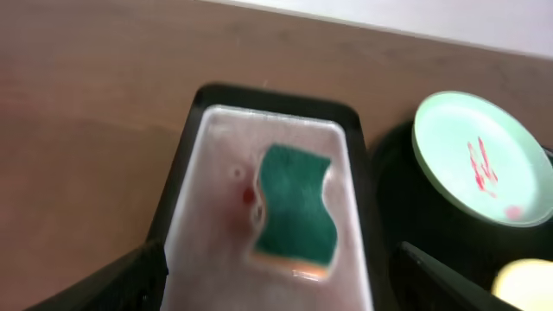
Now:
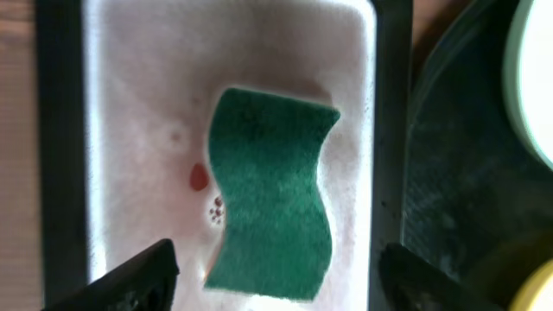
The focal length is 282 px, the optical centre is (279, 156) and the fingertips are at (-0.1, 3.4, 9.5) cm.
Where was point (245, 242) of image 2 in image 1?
[280, 223]
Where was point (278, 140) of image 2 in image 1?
[300, 168]
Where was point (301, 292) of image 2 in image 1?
[320, 257]
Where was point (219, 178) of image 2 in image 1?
[265, 185]
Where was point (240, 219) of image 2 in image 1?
[278, 209]
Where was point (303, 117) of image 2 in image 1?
[312, 161]
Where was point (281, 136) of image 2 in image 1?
[302, 166]
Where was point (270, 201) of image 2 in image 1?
[297, 198]
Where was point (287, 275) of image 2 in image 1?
[310, 246]
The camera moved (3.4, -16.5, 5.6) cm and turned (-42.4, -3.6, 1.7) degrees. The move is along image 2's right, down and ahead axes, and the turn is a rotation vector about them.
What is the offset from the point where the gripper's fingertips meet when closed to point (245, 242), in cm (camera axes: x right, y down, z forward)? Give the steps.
Same point in image 1: (280, 223)
Lens distortion: small
Corrected for the turn = (280, 223) rotated by (42.4, 3.6, -1.7) degrees = (298, -1)
Shift in y = -1 - 242 = -243 px
Pixels from centre = -1 - 156 = -157 px
Depth = (focal length × move down - pixels from centre × move ahead) / shift = (282 × (-16.5) - (-157) × 5.6) / (-243) = (-4653 - (-879.2)) / (-243) = -3773.8 / (-243) = 15.5 cm
Right of the camera = (x - centre x) × depth / focal length = (245 - 279) × 15.5 / 282 = -1.9 cm
Down from the camera = (y - centre y) × depth / focal length = (242 - 156) × 15.5 / 282 = 4.7 cm
From the fingertips = (right, down, depth) - fingertips = (-1.9, 4.7, 15.5) - (-0.1, 3.4, 9.5) = (-1.8, 1.3, 6.0) cm
Between the fingers? no
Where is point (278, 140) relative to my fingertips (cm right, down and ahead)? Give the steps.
Same point in image 1: (300, 168)
Lens distortion: small
Corrected for the turn = (300, 168) rotated by (42.4, 3.6, -1.7) degrees = (325, -83)
Shift in y = -83 - 140 = -223 px
Pixels from centre = -83 - 156 = -239 px
Depth = (focal length × move down - pixels from centre × move ahead) / shift = (282 × (-16.5) - (-239) × 5.6) / (-223) = (-4653 - (-1338.4)) / (-223) = -3314.6 / (-223) = 14.9 cm
Right of the camera = (x - centre x) × depth / focal length = (278 - 279) × 14.9 / 282 = -0.1 cm
Down from the camera = (y - centre y) × depth / focal length = (140 - 156) × 14.9 / 282 = -0.8 cm
From the fingertips = (right, down, depth) - fingertips = (-0.1, -0.8, 14.9) - (-0.1, 3.4, 9.5) = (0.0, -4.2, 5.4) cm
Between the fingers? no
